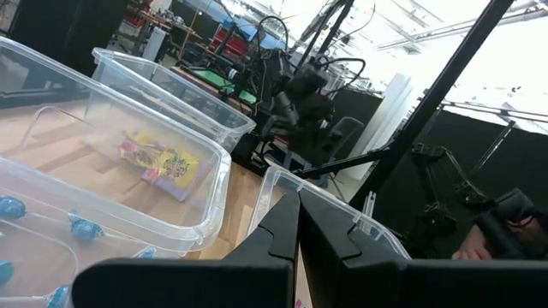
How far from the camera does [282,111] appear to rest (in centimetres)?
57.1

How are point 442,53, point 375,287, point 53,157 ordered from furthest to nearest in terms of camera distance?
point 442,53
point 53,157
point 375,287

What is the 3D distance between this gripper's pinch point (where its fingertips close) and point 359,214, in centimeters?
29.1

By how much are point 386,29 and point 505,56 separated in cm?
157.4

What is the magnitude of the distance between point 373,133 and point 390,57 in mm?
1320

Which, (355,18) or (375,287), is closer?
(375,287)

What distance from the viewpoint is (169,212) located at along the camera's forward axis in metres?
0.409

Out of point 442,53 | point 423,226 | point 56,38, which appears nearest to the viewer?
point 423,226

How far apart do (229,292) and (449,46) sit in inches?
170.80

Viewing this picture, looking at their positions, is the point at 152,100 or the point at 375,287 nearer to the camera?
the point at 375,287

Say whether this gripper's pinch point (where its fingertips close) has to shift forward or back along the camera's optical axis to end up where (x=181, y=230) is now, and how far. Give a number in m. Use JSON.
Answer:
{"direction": "forward", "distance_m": 0.046}

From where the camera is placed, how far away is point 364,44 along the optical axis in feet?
13.544

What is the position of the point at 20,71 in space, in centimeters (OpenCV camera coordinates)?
(-28.7, -9.6, 30.9)

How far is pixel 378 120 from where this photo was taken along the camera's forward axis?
362.6 cm

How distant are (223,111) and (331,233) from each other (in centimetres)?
55.0

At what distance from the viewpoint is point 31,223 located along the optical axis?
10.96 inches

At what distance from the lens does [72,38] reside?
2.451m

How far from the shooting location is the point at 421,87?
3388 millimetres

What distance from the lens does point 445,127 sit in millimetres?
2587

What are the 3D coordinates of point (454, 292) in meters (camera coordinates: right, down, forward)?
(0.024, 0.018, 0.036)

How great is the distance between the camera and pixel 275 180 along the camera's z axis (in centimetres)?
34.7

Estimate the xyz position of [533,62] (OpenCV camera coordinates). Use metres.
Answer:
(2.492, -0.915, 2.665)

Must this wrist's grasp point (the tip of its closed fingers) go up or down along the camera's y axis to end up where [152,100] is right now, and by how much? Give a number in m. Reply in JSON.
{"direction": "up", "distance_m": 0.107}

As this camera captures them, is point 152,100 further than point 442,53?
No

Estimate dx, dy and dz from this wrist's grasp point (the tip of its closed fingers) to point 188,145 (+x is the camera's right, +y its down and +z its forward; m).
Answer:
(-0.113, -0.032, 0.218)

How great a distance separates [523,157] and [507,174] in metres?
0.139

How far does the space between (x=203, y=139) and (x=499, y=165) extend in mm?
2301
